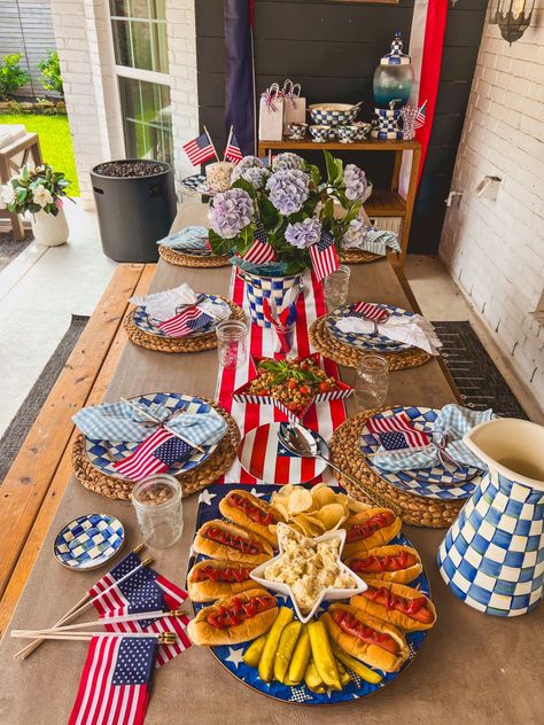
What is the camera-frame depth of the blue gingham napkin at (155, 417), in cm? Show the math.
Edge pixels: (73, 420), (227, 426)
Physical size across the line of sight ≈ 33.0 cm
Apparent size = √((227 - 73)² + (426 - 420)²) = 154 px
Focal length ≈ 580 px
Depth = focal length · physical size / apparent size = 580 · 33.0 / 154 = 124.3 cm
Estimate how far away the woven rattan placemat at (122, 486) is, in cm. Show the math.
Edge pixels: (75, 476), (239, 435)
Physical size across the line of sight ≈ 34.3 cm
Apparent size = √((239 - 75)² + (476 - 435)²) = 169 px
Depth = focal length · physical size / apparent size = 580 · 34.3 / 169 = 117.7 cm
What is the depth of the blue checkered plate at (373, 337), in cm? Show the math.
Edge pixels: (326, 316), (411, 313)
Physical size across the line of sight ≈ 23.9 cm
Apparent size = √((411 - 326)² + (316 - 313)²) = 85 px
Depth = focal length · physical size / apparent size = 580 · 23.9 / 85 = 163.1 cm
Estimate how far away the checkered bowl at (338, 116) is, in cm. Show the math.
Edge pixels: (308, 111), (359, 111)
Physical size across the line of sight ≈ 29.3 cm
Apparent size = 359 - 308 = 51 px
Depth = focal length · physical size / apparent size = 580 · 29.3 / 51 = 333.2 cm
